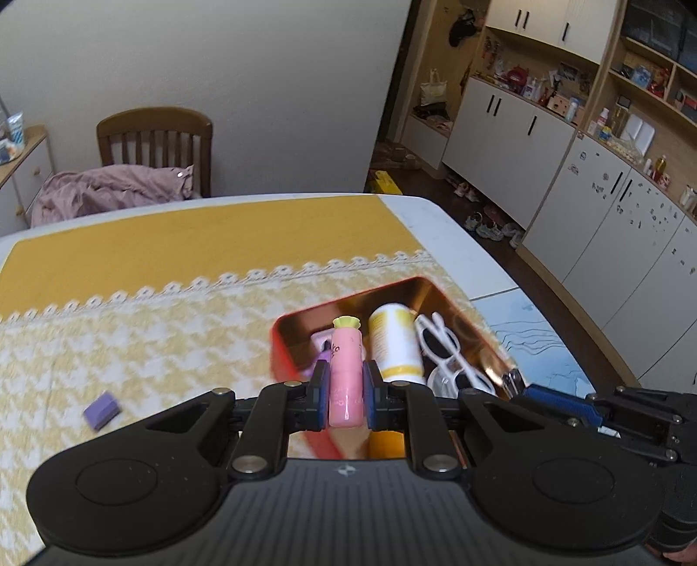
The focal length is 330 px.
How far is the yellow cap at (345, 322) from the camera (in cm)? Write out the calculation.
Actual span ≈ 1.5 cm
Opposite edges: (333, 322), (360, 322)
Span in the image = 360 − 333 = 27 px
Distance from the camera = focal length × actual span ÷ span in the image = 330 × 1.5 ÷ 27 = 18.3 cm
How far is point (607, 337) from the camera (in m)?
1.46
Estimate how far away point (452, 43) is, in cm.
222.3
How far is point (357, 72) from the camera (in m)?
1.02
